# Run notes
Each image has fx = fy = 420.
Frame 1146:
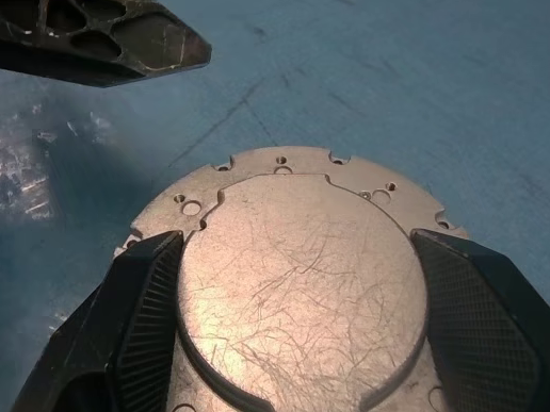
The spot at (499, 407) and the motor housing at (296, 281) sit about 4.2 cm from each other.
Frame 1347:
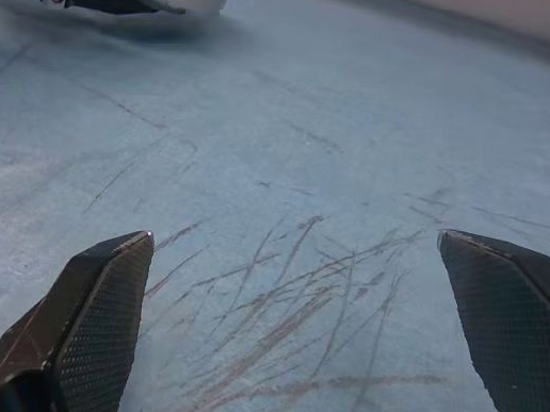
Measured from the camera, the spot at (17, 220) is 13.1 cm away.
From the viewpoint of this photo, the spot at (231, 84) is 24.2 cm away.
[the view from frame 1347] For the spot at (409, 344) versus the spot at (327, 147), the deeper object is the spot at (327, 147).
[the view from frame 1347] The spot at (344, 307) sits 13.5 cm from the camera.
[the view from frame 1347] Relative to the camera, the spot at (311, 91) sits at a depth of 25.8 cm.
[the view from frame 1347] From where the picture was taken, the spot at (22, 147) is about 15.9 cm away.
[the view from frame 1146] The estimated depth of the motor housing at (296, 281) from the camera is 9.2 cm.
